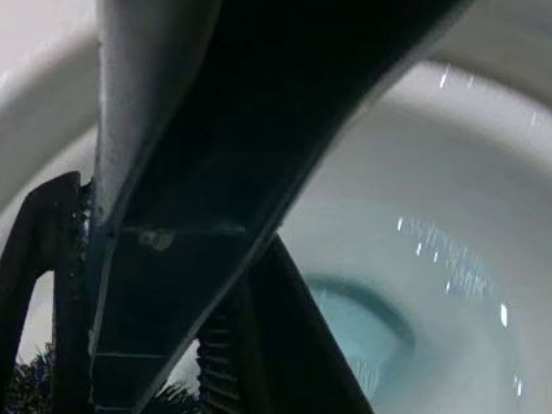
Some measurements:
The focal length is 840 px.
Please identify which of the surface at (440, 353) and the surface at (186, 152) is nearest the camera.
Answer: surface at (186, 152)
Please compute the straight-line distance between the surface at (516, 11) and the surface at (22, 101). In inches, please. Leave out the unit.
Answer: 6.2
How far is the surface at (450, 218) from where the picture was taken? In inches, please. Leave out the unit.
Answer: 13.2
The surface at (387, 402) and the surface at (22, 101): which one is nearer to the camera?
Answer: surface at (22, 101)
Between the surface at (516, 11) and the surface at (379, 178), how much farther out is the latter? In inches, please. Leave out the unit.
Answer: 2.0
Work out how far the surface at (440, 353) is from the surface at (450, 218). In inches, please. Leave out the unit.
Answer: 2.1
